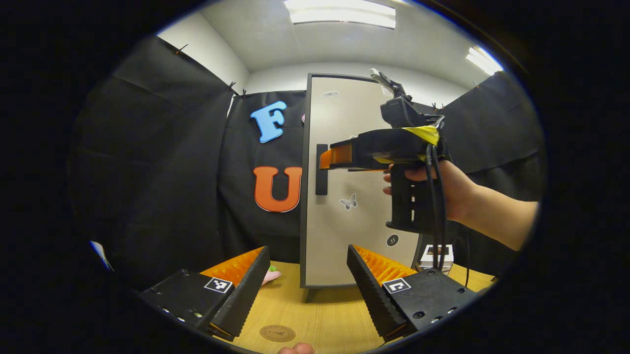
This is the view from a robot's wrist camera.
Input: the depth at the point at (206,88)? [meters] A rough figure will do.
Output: Approximately 0.66 meters
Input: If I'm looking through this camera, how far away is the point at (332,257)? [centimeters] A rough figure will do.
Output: Approximately 37 centimeters
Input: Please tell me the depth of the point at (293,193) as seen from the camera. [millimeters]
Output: Approximately 827 millimeters
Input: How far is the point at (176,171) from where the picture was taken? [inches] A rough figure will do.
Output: Approximately 23 inches
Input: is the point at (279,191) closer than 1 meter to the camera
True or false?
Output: True
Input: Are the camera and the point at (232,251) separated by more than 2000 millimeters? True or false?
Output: False
